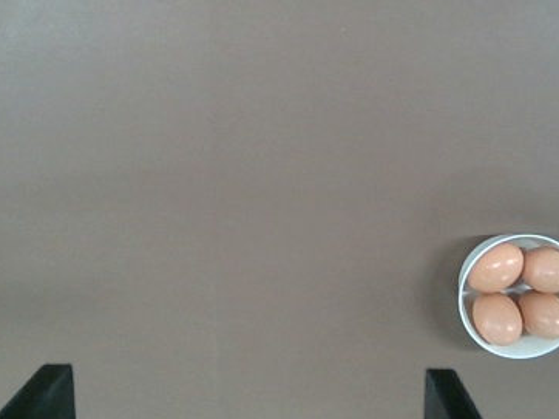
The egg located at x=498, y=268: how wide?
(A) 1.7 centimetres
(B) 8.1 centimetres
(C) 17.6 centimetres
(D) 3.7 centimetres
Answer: D
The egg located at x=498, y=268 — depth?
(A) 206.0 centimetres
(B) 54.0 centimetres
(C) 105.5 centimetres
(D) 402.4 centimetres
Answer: B
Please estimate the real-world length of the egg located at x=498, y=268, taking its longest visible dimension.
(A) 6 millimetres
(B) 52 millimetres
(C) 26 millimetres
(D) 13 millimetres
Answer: B
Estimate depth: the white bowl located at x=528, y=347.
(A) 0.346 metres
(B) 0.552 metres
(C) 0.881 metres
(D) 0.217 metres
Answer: B
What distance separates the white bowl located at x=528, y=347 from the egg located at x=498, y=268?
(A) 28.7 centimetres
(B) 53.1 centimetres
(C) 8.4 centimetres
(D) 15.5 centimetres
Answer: C
